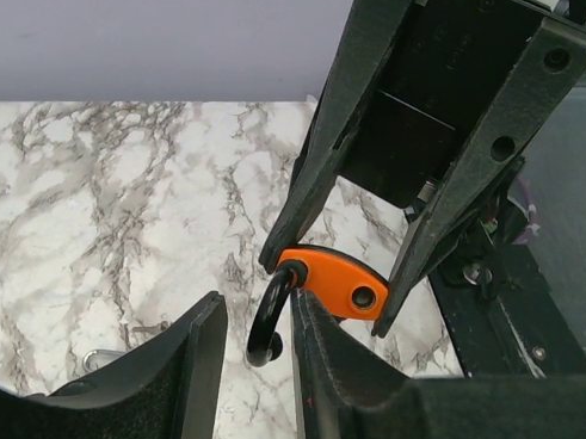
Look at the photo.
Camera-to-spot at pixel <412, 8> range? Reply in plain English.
The spot at pixel <412, 8> is at a depth of 18.5 centimetres.
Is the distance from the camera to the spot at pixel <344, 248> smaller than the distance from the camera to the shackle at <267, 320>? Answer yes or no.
no
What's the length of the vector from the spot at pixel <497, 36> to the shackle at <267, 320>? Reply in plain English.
The distance of the spot at pixel <497, 36> from the shackle at <267, 320> is about 13.5 centimetres.
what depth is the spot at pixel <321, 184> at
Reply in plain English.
The z-distance from the camera to the spot at pixel <321, 184> is 18.6 centimetres.
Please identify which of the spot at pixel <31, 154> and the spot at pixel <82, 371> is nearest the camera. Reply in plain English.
Of the spot at pixel <31, 154> and the spot at pixel <82, 371>, the camera is closer to the spot at pixel <82, 371>.
